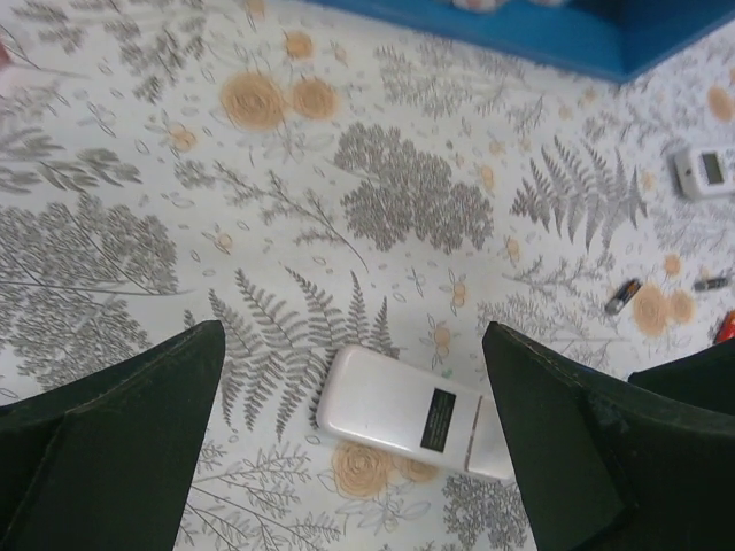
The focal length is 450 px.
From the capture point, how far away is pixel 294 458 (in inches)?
10.32

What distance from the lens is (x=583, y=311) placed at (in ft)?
1.183

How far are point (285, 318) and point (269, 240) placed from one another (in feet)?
0.160

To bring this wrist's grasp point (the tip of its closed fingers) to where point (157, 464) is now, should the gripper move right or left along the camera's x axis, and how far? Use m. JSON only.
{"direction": "left", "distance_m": 0.044}

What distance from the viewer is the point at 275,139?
28.7 centimetres

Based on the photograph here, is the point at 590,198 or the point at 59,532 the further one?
the point at 590,198

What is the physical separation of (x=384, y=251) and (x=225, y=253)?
0.103 metres

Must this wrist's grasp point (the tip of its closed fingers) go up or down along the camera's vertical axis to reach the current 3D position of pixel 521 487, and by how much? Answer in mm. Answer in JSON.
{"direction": "down", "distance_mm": 36}

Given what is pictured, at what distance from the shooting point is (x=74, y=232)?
0.238 meters

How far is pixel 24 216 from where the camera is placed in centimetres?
23.1

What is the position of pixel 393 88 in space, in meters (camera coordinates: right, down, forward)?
(0.025, -0.138, 0.325)

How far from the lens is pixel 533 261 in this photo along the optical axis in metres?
0.349

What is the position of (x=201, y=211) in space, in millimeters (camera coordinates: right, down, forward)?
(-92, -40, 264)

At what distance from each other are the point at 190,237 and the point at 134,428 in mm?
184

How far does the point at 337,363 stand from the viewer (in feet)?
0.880

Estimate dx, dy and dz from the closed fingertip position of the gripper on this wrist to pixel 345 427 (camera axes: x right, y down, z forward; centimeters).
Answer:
(-0.6, 6.7, 10.9)

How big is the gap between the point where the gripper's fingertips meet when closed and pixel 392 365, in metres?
0.132

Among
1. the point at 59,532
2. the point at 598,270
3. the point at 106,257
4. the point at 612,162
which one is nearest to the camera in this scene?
the point at 59,532

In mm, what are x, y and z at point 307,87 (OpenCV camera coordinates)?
(-34, -128, 300)

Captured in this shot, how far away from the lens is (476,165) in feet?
1.123

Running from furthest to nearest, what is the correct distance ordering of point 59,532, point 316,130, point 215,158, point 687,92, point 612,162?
point 687,92 → point 612,162 → point 316,130 → point 215,158 → point 59,532

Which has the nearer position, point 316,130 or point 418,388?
point 418,388

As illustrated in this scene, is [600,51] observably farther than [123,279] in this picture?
Yes

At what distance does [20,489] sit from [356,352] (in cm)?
21.6

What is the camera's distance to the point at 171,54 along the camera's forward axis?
271mm

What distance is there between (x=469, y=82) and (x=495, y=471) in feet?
0.939

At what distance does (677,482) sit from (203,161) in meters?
0.267
